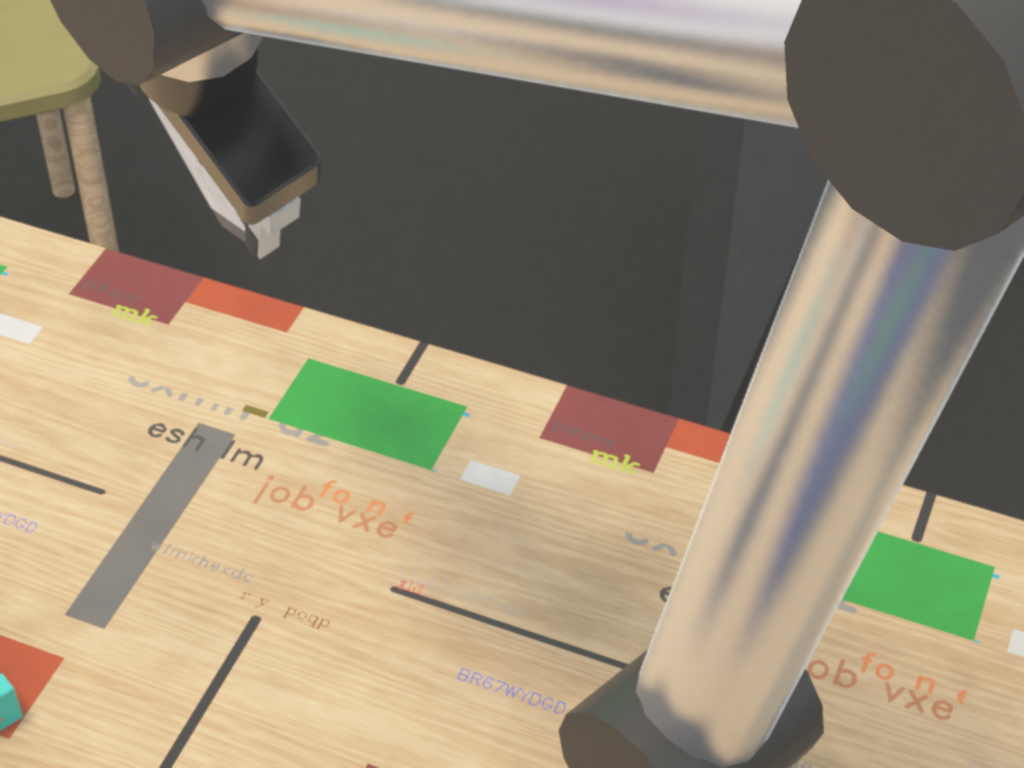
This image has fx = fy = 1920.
Find the real distance, not the image one, between the spot at pixel (369, 715) and the spot at pixel (645, 653). Measure in meters. A rough figure will do. Tell me briefly.
=> roughly 0.20 m
depth of the spot at pixel (450, 320)
Measure in meters. A rough figure will do. Tell me briefly.
=> Roughly 2.30 m from the viewpoint.
Depth of the spot at pixel (373, 534) from the viewer in meters? A rough figure will do. Tell me briefly.
=> It's roughly 1.15 m from the lens.
